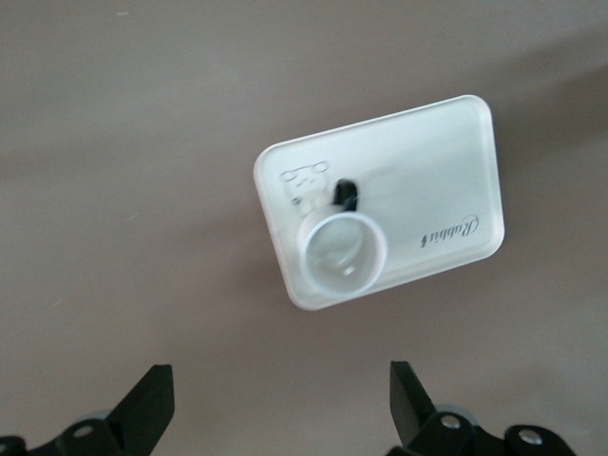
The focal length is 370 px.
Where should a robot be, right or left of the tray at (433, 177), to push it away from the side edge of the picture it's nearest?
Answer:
right
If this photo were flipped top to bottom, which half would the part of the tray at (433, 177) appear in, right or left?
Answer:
right
